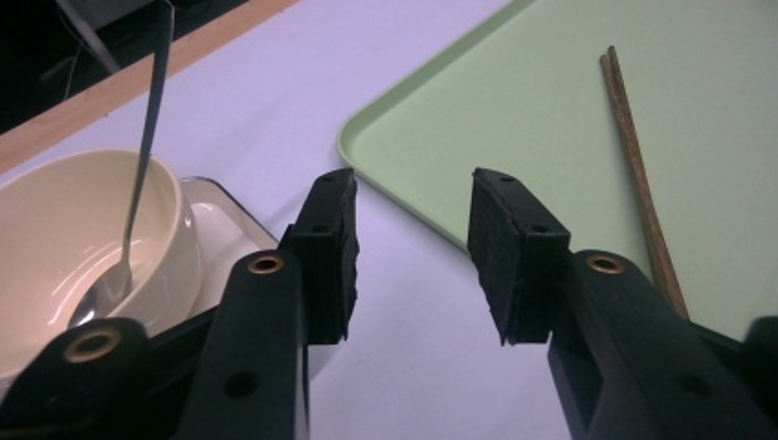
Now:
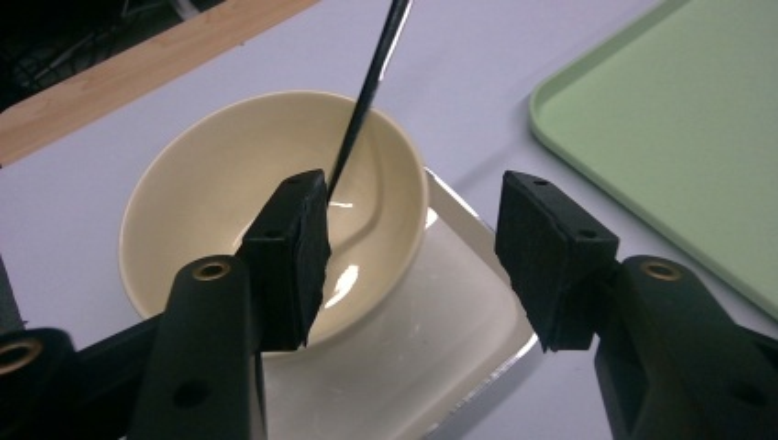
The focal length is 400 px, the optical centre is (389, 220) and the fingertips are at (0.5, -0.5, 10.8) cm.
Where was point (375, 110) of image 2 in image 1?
[153, 158]
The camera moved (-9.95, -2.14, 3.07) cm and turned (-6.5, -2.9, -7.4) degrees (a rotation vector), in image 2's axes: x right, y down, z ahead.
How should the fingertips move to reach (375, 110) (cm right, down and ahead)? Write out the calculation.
Match in image 1: (153, 158)
Lens distortion: small
Without the rotation = (153, 158) rotated by (6.5, 2.9, 7.4) degrees = (186, 84)
Disparity in x = 186 − 375 = -189 px
Pixels from centre = 186 − 389 = -203 px
Depth = (focal length × move right − pixels from centre × move ahead) / disparity = (400 × (-9.95) − (-203) × 3.07) / (-189) = (-3980 − (-623.21)) / (-189) = -3356.79 / (-189) = 17.8 cm
Right of the camera = (x − centre x) × depth / focal length = (375 − 389) × 17.8 / 400 = -0.6 cm
Down from the camera = (y − centre y) × depth / focal length = (110 − 220) × 17.8 / 400 = -4.9 cm
Offset = (right, down, depth) − fingertips = (-0.6, -4.9, 17.8) − (0.5, -0.5, 10.8) = (-1.1, -4.4, 7.0) cm
Between the fingers? no
